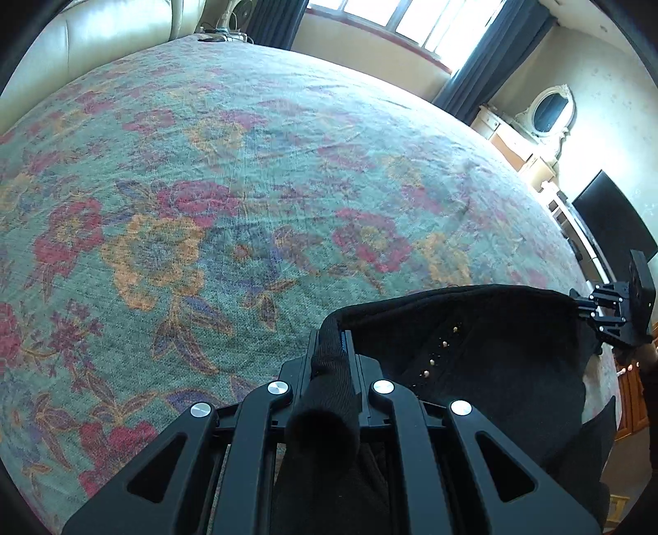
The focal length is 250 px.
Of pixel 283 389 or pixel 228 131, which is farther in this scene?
pixel 228 131

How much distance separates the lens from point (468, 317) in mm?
192

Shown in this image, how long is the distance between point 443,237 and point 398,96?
0.859 m

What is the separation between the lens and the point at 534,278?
337mm

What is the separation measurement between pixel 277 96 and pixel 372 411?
0.484m

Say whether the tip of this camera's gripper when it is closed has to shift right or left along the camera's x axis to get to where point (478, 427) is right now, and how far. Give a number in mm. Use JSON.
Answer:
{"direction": "right", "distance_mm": 45}

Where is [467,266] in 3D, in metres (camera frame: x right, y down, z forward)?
(0.158, -0.009, 0.260)

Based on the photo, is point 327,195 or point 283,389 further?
point 327,195

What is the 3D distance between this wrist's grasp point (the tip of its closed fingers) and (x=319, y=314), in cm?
3.6

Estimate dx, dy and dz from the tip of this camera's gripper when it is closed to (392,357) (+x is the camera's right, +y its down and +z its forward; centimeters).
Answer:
(4.1, 1.9, 2.4)

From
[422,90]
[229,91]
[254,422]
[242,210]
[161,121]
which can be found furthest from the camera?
[422,90]

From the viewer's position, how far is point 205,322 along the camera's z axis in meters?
0.133

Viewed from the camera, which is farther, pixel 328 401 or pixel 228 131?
pixel 228 131

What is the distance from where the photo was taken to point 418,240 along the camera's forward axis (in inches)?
9.76

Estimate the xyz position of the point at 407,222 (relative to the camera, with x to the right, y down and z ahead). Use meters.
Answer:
(0.083, -0.055, 0.259)

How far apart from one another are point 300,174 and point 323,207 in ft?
0.168

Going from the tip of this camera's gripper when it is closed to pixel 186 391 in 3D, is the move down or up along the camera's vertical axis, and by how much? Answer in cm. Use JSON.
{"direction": "down", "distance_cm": 2.8}

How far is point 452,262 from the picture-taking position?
0.822 feet

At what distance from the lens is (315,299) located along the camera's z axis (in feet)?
0.558

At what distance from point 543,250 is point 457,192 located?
0.337m

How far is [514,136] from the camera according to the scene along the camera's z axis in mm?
1745

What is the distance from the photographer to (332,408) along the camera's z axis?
66 millimetres

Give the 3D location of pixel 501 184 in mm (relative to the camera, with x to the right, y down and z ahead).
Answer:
(534, -279, 615)

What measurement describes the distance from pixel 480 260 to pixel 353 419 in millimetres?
290

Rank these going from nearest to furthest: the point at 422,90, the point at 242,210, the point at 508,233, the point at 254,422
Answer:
1. the point at 254,422
2. the point at 242,210
3. the point at 508,233
4. the point at 422,90

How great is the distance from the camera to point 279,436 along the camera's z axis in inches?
2.65

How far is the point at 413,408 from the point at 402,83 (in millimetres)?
3217
